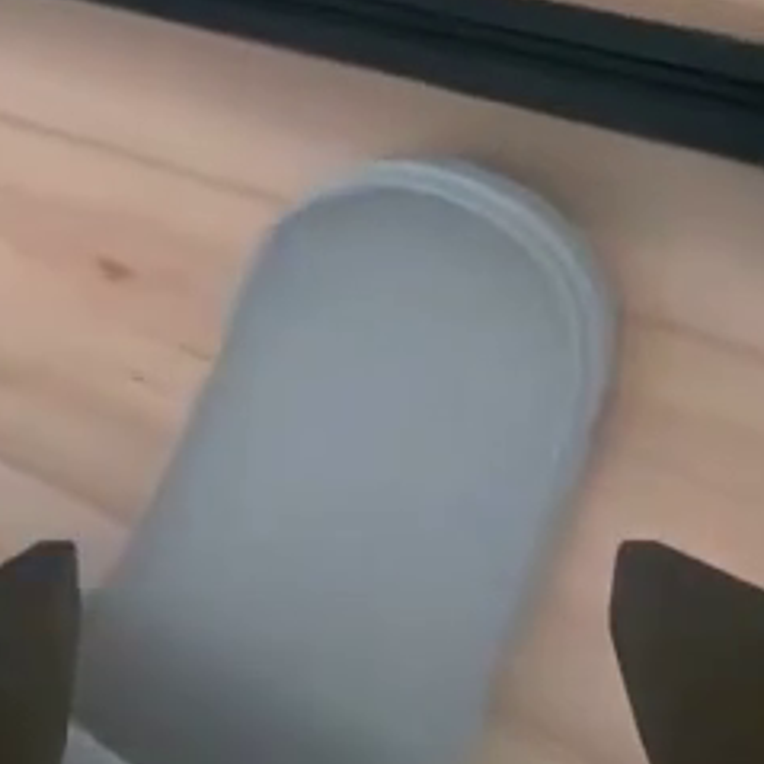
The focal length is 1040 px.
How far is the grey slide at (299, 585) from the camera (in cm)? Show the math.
Actual span ≈ 9.1 cm
Edge pixels: (142, 524), (496, 663)
Span in pixels = sqrt((496 - 142)^2 + (663 - 524)^2) = 380 px
Depth = focal length * actual span / span in pixels = 1040 * 9.1 / 380 = 24.9 cm
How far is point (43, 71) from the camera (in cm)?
27.8
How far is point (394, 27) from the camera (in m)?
0.221
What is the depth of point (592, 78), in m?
0.201
